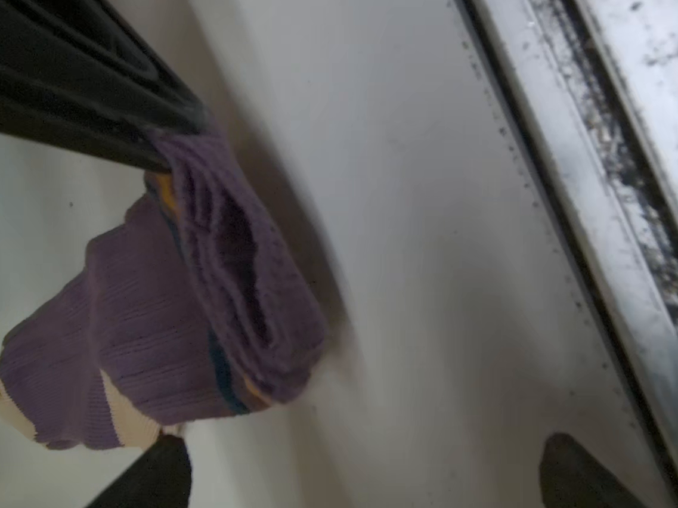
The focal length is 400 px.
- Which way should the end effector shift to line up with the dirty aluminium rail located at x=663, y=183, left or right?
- right
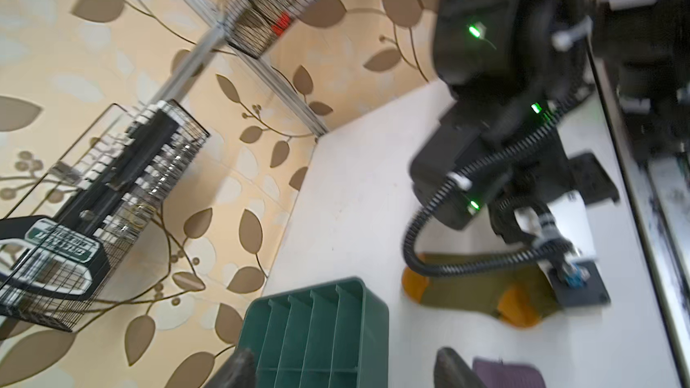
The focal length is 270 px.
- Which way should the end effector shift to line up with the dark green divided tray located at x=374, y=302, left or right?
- right
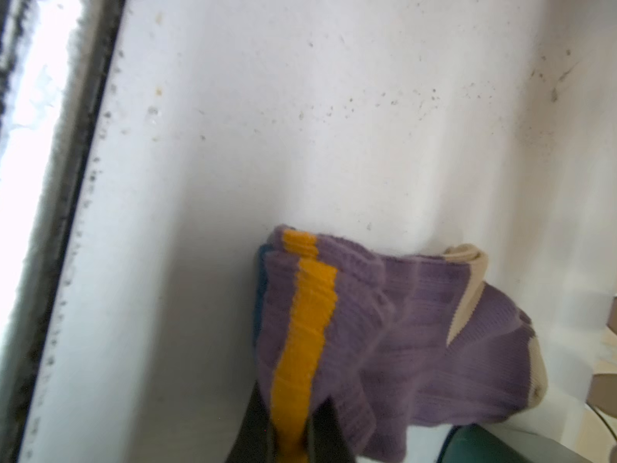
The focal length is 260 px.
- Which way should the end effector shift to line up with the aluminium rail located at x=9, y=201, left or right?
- left
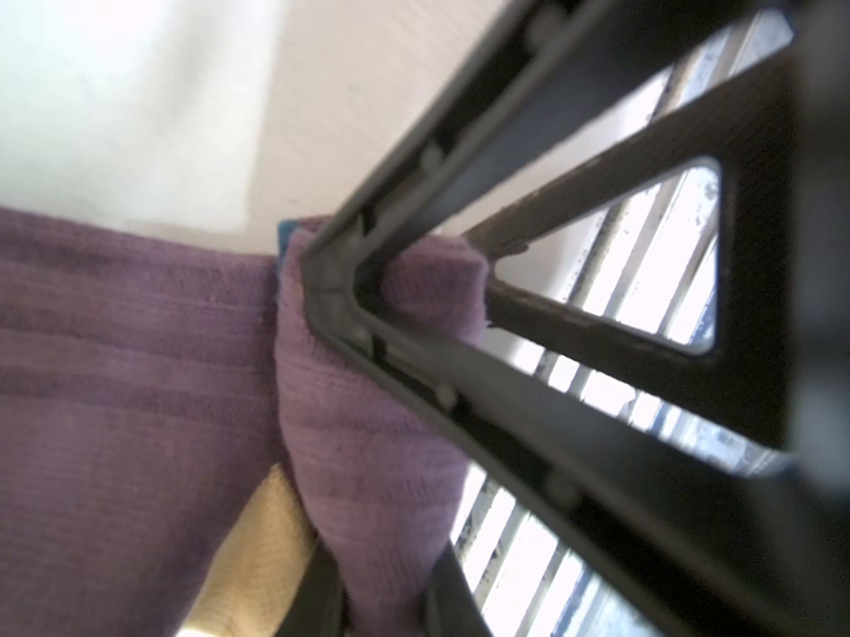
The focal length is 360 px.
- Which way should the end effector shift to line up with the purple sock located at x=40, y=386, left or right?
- left
